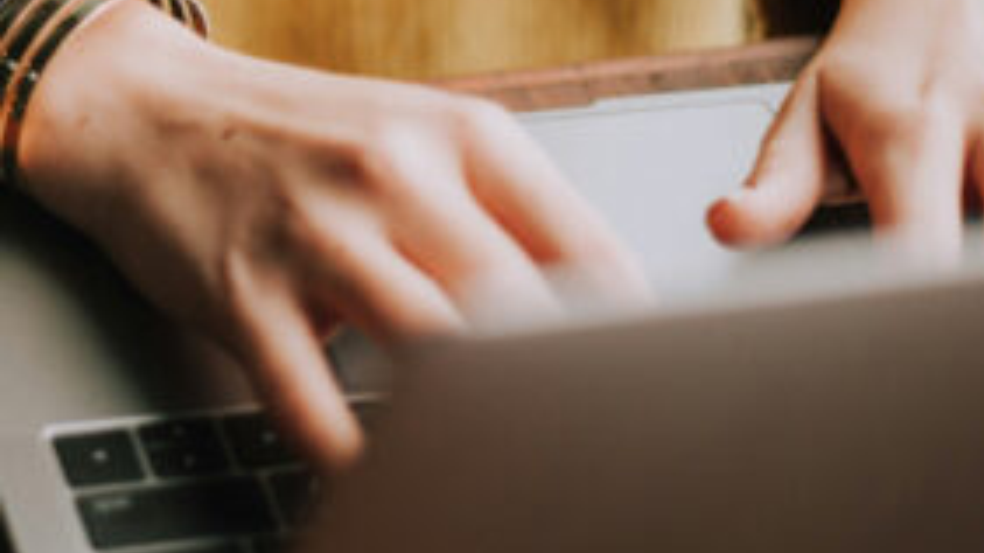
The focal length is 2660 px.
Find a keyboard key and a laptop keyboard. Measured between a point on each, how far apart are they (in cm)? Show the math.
Keyboard key: at (173, 512), depth ≈ 59.2 cm
Laptop keyboard: at (190, 544), depth ≈ 58.3 cm
Gap in the image plane ≈ 0.7 cm
Depth gap = 59.2 - 58.3 = 0.9 cm
Total distance = √(gap in the image plane² + depth gap²) = √(0.7² + 0.9²) = 1.1 cm
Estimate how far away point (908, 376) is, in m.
0.46
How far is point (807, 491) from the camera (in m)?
0.48
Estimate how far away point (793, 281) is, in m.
0.44
